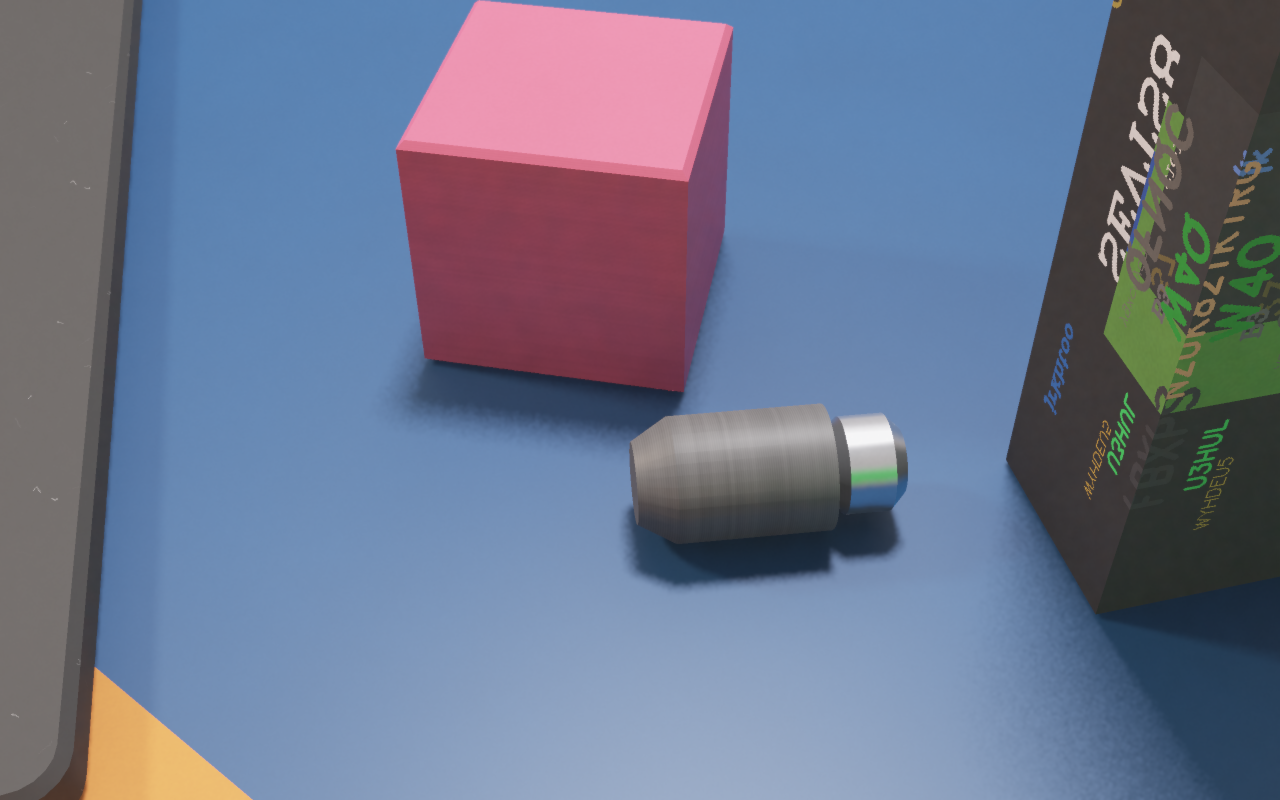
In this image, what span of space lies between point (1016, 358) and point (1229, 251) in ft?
0.35

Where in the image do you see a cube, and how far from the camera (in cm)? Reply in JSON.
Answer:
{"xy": [569, 192], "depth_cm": 28.3}

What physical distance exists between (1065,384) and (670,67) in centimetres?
10.0

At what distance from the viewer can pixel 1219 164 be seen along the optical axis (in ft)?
0.69

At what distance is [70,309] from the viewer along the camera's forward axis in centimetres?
31.5

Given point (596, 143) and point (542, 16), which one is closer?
point (596, 143)

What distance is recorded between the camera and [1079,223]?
0.827ft

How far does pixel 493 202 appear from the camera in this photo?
0.29 metres

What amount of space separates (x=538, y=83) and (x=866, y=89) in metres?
0.13

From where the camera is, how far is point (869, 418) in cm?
27.9

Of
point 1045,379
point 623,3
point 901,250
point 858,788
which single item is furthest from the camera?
point 623,3

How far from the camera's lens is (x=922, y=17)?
42.4 centimetres

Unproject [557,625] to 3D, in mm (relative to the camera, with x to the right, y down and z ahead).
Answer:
(-15, 40, 271)

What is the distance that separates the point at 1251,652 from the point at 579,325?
139mm

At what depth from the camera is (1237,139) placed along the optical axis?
0.669ft

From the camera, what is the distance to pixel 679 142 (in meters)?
0.28

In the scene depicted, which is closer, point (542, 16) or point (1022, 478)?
point (1022, 478)

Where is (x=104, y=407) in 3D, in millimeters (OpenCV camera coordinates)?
(-106, 1, 300)
